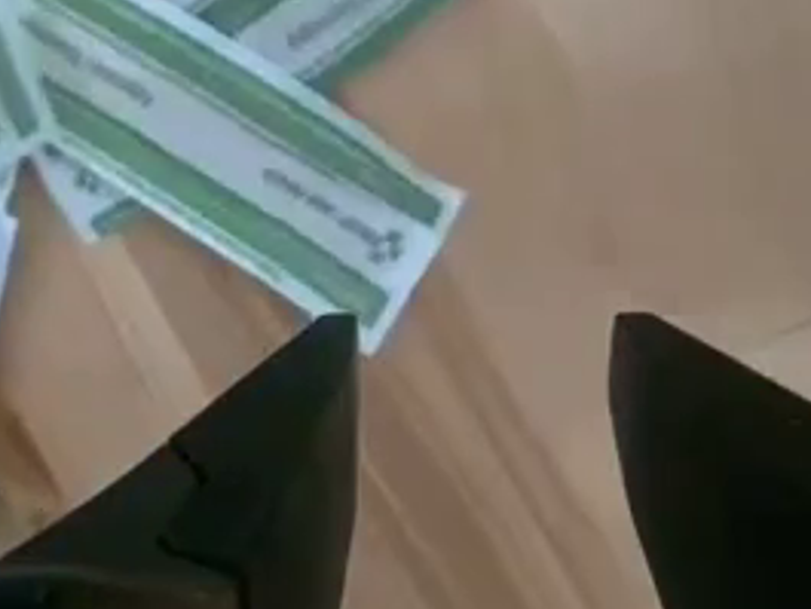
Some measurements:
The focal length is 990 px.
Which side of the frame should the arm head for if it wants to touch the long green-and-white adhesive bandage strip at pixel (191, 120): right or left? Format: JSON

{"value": "left"}

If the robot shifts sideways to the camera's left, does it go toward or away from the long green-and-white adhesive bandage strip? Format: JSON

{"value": "toward"}

